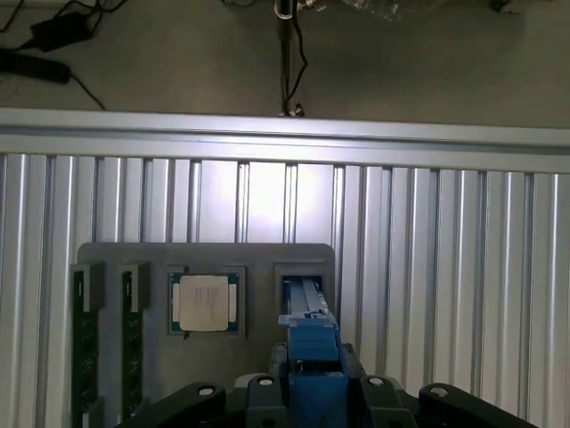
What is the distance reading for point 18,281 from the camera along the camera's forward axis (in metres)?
0.282

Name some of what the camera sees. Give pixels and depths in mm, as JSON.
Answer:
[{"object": "small square silver chip", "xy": [206, 304], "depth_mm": 264}]

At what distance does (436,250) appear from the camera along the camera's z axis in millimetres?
288

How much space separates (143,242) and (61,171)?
0.297 ft

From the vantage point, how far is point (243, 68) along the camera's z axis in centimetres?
112.8

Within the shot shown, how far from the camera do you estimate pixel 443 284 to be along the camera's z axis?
0.287 meters

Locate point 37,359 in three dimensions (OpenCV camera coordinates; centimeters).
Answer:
(-20.0, 11.5, 28.1)

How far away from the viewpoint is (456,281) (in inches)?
11.32

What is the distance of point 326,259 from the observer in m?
0.282

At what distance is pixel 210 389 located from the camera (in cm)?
9.4

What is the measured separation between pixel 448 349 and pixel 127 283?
0.847 ft

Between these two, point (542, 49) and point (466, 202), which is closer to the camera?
point (466, 202)

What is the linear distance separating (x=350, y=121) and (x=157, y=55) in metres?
1.052

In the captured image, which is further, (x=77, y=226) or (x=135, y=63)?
(x=135, y=63)

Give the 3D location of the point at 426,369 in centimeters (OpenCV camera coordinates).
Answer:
(11.6, 12.4, 28.5)

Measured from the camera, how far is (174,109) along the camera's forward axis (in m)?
1.118

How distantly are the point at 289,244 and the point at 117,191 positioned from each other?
0.484ft

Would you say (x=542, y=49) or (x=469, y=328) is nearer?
(x=469, y=328)
